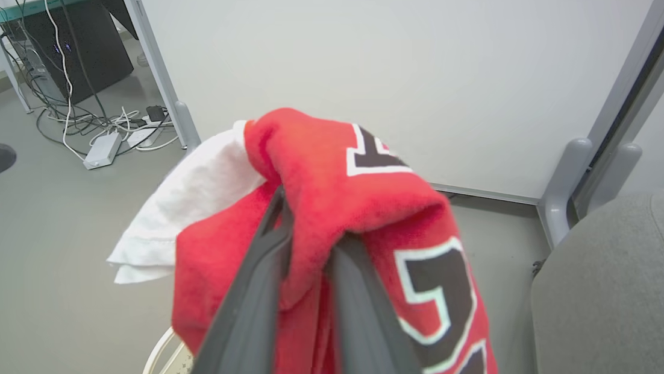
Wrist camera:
depth at the dark computer at 88,46 ... 1465 mm
depth at the spot at 509,37 ... 494 mm
depth at the spot at 466,143 ... 645 mm
depth at the spot at 63,120 ... 1315 mm
depth at the spot at 431,5 ... 496 mm
